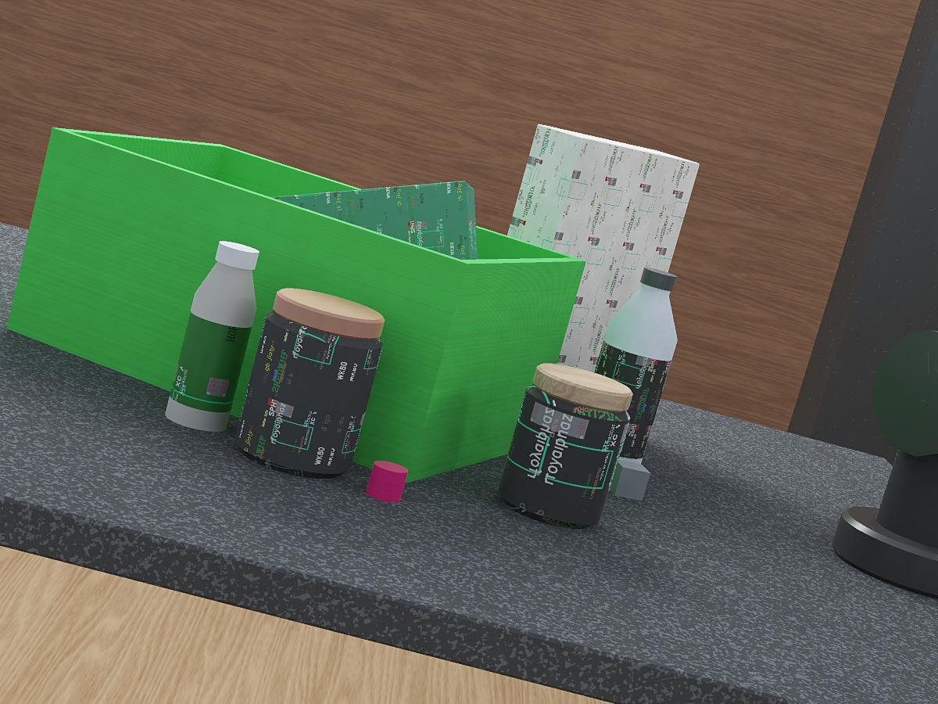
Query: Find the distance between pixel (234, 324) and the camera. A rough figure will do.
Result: 1.3 meters
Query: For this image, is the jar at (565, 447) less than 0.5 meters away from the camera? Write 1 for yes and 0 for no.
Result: 0
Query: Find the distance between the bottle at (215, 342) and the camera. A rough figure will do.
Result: 1.3 meters
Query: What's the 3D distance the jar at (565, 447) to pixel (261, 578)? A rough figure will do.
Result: 0.3 meters
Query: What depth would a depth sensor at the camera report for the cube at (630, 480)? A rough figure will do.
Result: 1.5 meters
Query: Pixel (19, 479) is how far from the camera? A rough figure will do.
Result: 1.1 meters
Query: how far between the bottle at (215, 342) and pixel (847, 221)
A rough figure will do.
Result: 3.2 meters
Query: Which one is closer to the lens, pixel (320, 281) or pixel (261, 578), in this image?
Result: pixel (261, 578)
